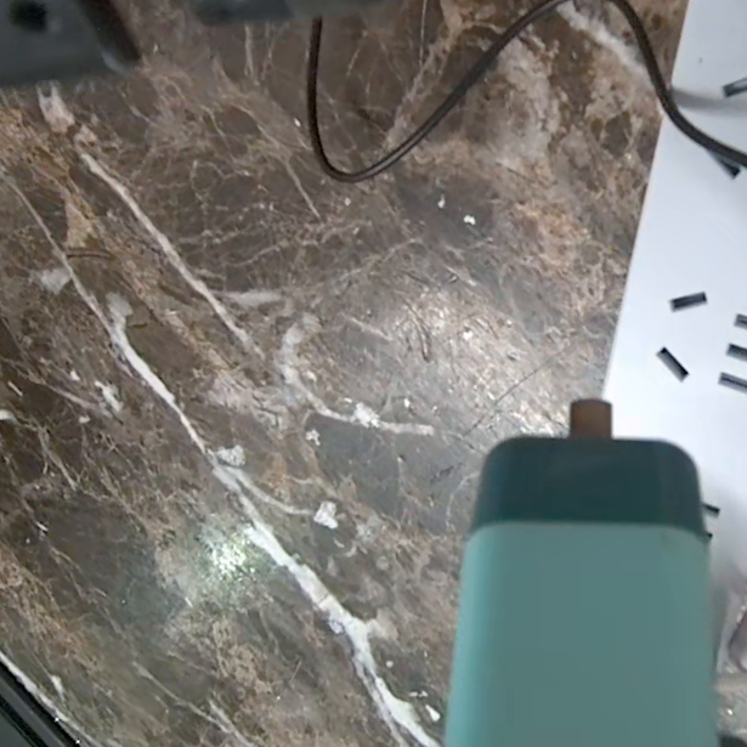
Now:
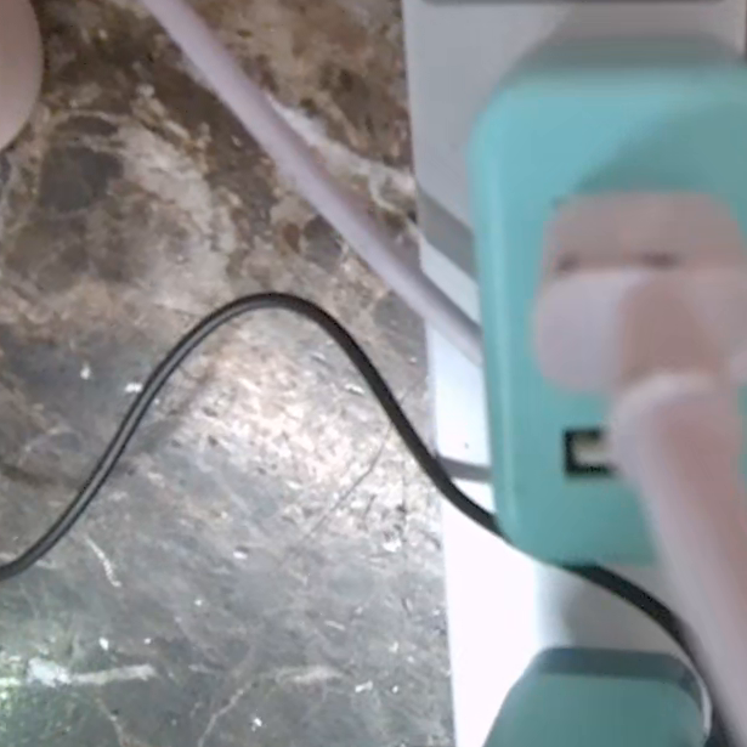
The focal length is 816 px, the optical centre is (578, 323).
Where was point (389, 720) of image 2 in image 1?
hidden
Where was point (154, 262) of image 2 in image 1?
[502, 133]
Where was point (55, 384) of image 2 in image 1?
[422, 207]
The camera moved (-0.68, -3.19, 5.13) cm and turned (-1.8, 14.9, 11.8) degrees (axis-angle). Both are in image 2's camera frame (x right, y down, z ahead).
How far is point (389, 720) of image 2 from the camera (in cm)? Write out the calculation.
Same point in image 1: hidden, so can't triangulate
Depth by eye ≈ 17.6 cm
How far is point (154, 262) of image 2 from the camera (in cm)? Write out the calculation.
Same point in image 1: (502, 133)
Lens distortion: small, but non-square pixels can throw off triangulation
Depth by eye ≈ 14.5 cm
